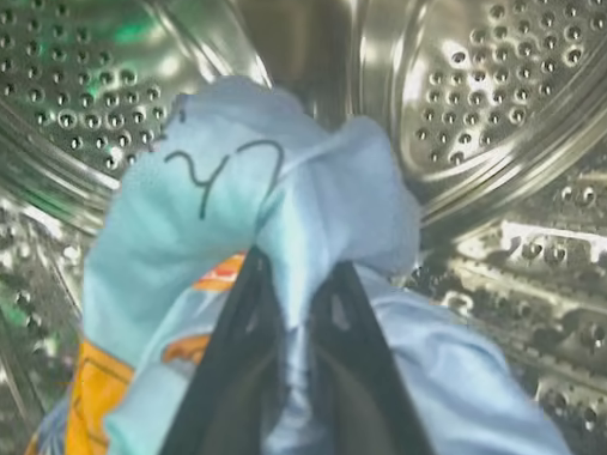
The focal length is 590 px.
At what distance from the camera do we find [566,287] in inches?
13.96

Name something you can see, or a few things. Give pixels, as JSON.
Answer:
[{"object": "soft cloth", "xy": [253, 174]}]

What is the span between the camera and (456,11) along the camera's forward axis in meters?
0.340

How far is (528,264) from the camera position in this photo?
0.384 metres

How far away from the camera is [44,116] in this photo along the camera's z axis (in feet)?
1.273

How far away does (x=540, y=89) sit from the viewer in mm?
386

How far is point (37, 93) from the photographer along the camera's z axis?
37.9cm

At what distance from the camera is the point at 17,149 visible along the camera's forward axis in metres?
0.390

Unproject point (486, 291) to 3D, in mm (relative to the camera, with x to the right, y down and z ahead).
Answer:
(122, 42, 397)

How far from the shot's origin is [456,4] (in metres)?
0.336

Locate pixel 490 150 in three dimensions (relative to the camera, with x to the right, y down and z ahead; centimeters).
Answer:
(13.4, -5.5, 41.4)
